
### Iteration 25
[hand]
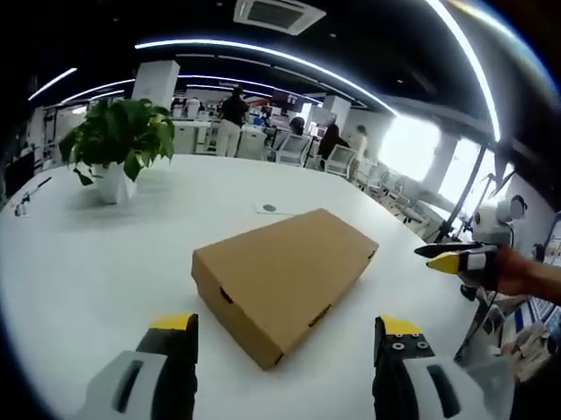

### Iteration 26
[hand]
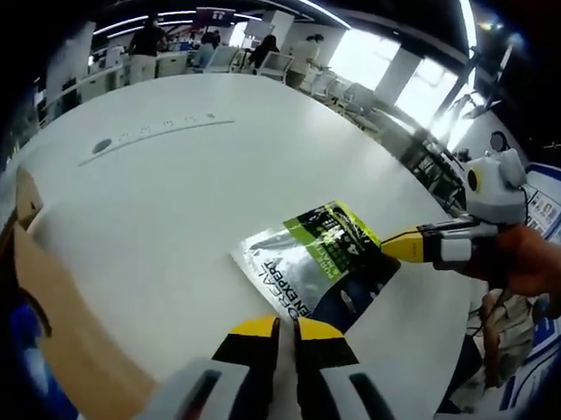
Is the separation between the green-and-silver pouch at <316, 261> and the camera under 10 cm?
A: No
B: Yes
A
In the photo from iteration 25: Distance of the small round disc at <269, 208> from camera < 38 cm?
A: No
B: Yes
A
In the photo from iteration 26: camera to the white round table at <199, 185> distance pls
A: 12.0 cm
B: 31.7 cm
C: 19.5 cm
C
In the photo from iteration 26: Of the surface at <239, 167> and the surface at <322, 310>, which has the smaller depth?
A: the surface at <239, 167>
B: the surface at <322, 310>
B
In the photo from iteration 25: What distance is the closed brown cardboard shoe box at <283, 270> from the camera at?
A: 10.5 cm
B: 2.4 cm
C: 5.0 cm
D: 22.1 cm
D
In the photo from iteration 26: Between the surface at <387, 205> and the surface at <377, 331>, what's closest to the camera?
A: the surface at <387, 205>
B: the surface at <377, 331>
B
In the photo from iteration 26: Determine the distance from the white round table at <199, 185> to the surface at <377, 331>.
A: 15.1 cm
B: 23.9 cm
B
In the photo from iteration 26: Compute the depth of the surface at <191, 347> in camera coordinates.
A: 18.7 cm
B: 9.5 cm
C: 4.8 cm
B
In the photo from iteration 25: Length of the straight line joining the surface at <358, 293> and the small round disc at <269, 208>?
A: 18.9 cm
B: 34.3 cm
B
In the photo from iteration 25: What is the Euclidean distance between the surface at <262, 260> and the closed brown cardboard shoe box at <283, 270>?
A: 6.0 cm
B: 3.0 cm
B
